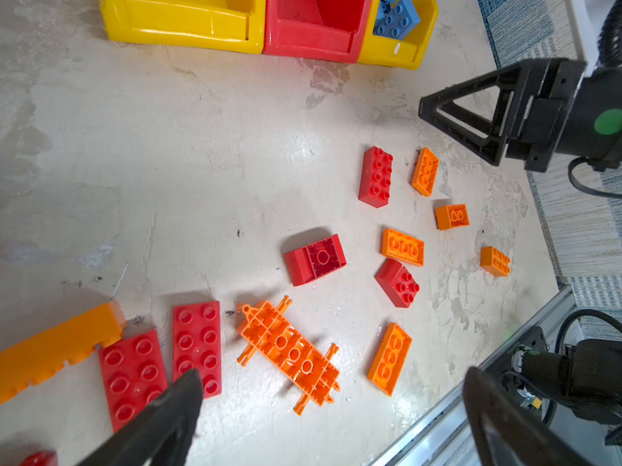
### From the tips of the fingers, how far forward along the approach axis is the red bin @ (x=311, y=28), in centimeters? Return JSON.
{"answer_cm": 25.3}

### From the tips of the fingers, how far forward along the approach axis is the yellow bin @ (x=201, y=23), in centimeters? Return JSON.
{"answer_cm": 19.6}

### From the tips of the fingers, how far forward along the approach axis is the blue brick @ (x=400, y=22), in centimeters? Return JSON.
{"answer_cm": 35.9}

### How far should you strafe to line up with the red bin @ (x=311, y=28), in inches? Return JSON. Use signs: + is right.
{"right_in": -0.9}

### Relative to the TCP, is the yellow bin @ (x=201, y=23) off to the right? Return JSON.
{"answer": false}

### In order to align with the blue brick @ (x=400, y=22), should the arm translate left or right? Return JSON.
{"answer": "right"}

